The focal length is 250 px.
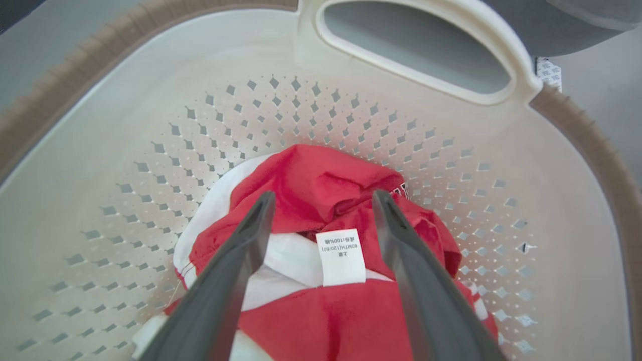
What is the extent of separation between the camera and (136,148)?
107mm

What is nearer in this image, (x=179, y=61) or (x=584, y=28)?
(x=179, y=61)

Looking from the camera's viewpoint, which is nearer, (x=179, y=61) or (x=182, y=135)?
(x=179, y=61)

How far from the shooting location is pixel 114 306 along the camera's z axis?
12.6 cm

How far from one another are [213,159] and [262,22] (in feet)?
0.29

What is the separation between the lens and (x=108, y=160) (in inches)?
3.83

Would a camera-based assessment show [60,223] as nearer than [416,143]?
Yes

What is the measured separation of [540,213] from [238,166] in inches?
7.09

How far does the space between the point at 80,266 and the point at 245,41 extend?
0.402ft

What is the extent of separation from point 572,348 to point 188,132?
0.666ft

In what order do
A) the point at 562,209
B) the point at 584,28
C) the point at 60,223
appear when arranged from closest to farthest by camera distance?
the point at 60,223
the point at 562,209
the point at 584,28

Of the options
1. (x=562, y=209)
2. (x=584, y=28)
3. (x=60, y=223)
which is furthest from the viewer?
(x=584, y=28)

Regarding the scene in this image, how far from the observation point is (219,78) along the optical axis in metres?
0.12

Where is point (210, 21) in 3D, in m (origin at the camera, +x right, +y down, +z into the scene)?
(-0.045, -0.063, 0.098)

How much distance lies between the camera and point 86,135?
8.6 centimetres

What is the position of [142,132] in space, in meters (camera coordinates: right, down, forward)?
(-0.079, -0.018, 0.106)

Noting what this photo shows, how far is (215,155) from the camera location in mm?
158

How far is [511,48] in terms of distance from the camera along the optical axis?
0.09m

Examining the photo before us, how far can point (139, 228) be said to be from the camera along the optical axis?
125 millimetres

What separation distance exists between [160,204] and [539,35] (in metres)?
0.36

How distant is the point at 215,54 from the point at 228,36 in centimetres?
1.0

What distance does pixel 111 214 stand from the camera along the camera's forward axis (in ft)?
0.35

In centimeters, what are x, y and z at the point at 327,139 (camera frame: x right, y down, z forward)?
(0.5, -2.3, 16.3)
